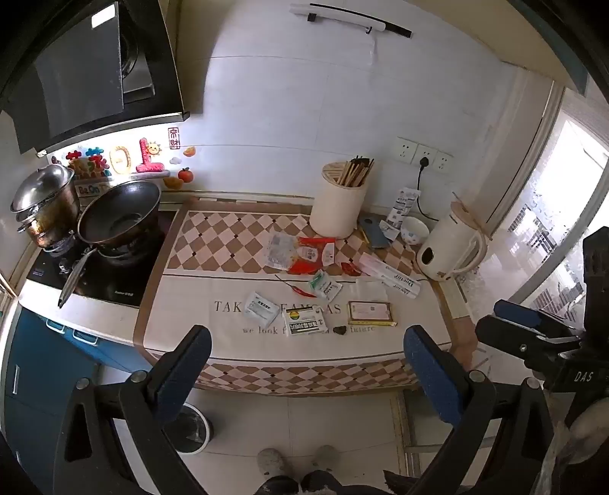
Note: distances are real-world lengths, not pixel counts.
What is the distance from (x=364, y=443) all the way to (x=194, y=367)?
4.097 feet

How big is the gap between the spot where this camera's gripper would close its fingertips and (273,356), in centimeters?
36.1

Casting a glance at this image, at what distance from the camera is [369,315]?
53.8cm

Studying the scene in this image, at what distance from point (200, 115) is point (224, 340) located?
24.51 inches

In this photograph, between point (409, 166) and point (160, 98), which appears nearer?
point (160, 98)

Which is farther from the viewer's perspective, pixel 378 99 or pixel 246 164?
pixel 246 164

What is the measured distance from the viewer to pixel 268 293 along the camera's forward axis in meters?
0.545

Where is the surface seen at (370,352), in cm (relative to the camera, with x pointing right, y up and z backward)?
(14.4, -21.4, -47.4)

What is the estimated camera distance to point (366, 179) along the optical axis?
2.043ft

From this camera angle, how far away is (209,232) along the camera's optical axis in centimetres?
65.2

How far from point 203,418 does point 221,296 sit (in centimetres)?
65.7

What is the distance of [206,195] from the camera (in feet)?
2.437

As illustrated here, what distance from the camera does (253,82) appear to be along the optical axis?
0.493 metres

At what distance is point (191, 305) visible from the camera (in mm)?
486

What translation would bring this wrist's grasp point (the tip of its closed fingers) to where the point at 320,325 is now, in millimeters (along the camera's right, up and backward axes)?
(33, -119, -374)

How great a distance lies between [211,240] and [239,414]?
86.4cm

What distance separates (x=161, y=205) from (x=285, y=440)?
3.794 ft

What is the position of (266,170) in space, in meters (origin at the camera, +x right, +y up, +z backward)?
(-0.130, 0.286, -0.715)

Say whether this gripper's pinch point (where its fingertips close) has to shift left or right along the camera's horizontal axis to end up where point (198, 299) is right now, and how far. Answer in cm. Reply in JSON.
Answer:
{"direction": "left", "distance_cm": 25.4}

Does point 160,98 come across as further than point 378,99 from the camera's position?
No

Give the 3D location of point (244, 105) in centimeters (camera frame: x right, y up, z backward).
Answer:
(-17.7, 43.4, -54.3)

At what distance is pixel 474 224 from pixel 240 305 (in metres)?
0.681

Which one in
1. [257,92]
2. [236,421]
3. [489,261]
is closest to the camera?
[257,92]

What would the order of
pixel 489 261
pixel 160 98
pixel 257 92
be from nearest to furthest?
pixel 160 98, pixel 257 92, pixel 489 261

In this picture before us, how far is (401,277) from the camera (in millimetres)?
636

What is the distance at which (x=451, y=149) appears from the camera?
65.3 cm

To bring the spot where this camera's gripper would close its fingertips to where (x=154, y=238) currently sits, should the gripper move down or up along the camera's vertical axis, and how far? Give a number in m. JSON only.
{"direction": "up", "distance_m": 0.089}
